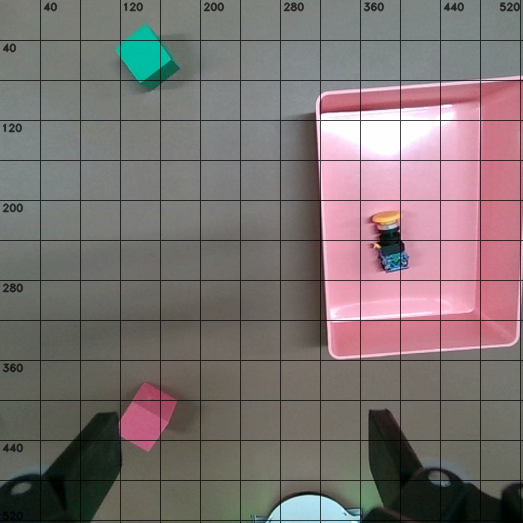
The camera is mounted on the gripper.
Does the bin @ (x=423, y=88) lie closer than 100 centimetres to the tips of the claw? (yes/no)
Yes
